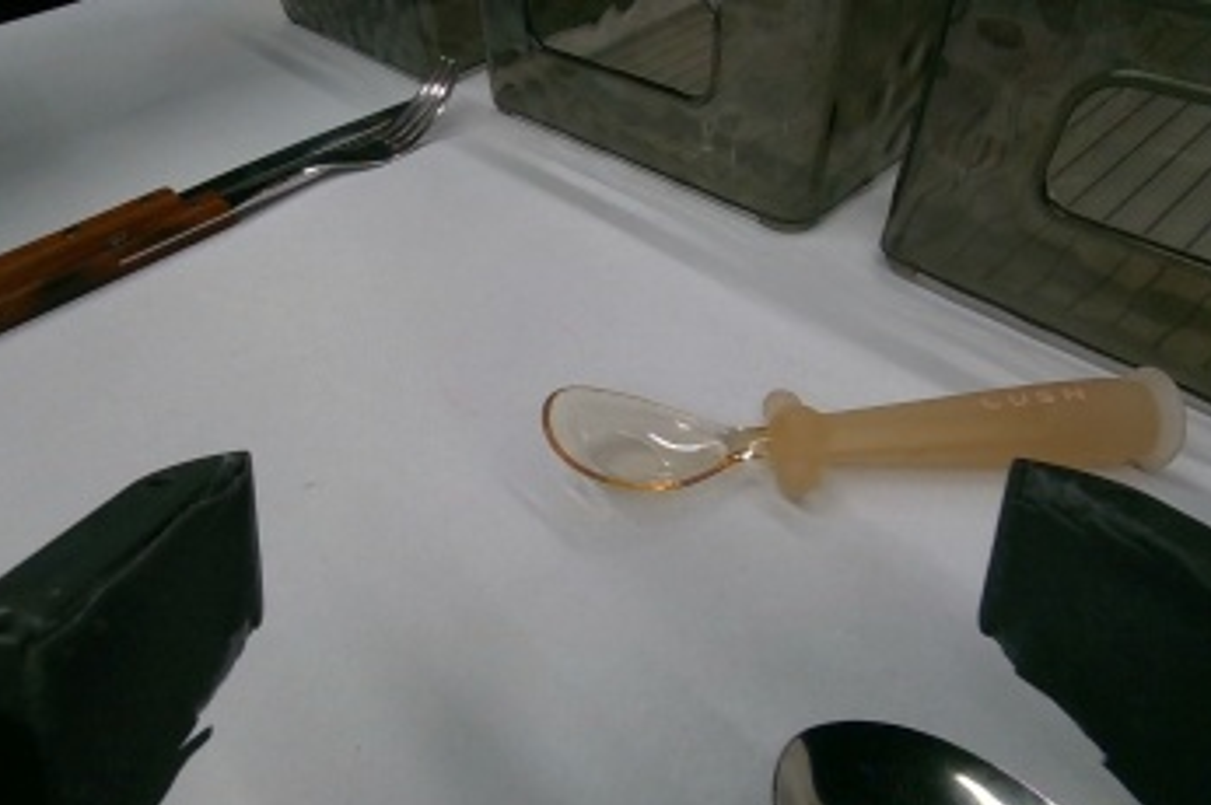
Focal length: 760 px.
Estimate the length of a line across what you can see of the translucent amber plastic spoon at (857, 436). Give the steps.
Physical span: about 12.9 cm
Opposite edges: (551, 446), (1181, 427)
Span in pixels = sqrt((1181 - 551)^2 + (446 - 427)^2) = 630 px
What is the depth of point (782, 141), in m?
0.211
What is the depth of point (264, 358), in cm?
21.6
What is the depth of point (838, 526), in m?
0.157
